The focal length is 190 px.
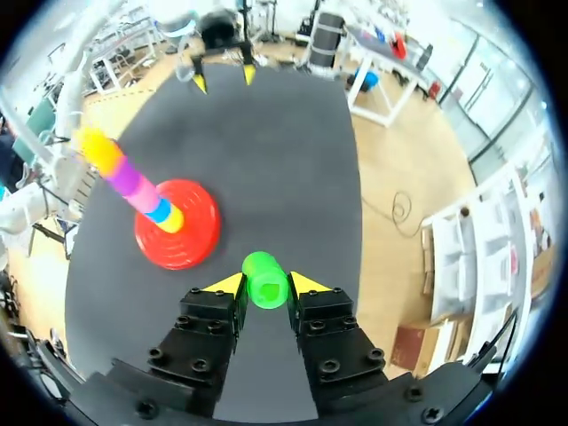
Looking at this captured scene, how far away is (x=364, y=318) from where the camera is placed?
0.967 m

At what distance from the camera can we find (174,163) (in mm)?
385

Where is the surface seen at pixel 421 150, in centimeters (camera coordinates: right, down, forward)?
(164.9, -63.9, 154.9)

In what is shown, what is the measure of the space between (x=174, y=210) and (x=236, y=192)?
131 mm

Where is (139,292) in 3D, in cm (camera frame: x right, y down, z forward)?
(-26.8, 17.0, 27.7)

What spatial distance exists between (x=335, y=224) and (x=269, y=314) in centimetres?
20.8

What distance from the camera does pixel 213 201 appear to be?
33.6cm

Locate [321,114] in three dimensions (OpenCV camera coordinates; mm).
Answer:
(134, -261, 466)

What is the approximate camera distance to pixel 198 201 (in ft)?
1.080

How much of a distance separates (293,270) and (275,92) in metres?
0.491

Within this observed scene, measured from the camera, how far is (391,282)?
3.448 ft

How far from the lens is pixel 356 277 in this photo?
0.313 meters

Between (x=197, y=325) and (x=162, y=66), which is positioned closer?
(x=197, y=325)

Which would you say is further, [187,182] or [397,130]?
[397,130]

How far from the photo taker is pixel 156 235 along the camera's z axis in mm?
298

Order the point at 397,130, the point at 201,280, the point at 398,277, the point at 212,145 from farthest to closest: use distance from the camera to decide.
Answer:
the point at 397,130, the point at 398,277, the point at 212,145, the point at 201,280

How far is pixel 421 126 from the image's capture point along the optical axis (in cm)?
173.3

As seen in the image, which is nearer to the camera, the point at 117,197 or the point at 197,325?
the point at 197,325

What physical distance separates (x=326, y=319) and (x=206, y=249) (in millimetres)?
269

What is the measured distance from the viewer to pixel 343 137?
43.8 cm

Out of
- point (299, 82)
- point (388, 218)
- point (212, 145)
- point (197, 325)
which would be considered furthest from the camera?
point (388, 218)

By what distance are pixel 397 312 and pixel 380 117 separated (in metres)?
1.812

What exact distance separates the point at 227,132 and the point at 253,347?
1.519 feet
